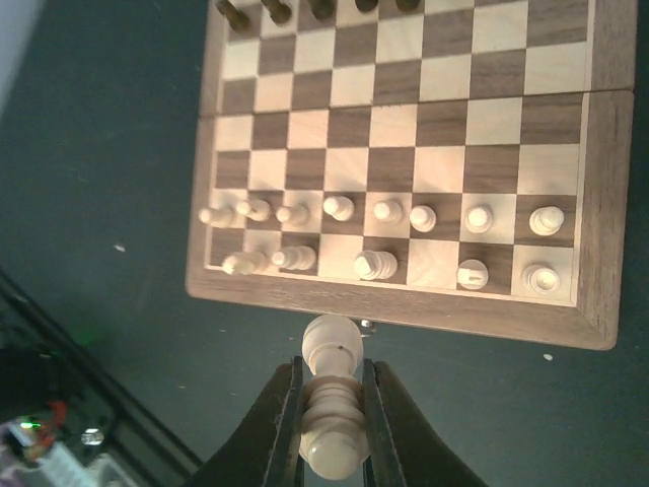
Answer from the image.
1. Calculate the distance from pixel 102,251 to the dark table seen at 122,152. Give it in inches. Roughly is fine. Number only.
4
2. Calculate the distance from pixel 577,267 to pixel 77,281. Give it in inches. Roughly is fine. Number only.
17
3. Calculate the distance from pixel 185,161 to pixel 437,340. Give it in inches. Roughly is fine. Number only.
10
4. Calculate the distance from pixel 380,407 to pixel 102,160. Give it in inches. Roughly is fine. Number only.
16
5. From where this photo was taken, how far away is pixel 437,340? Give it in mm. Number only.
269
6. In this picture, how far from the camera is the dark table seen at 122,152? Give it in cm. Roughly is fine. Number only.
38
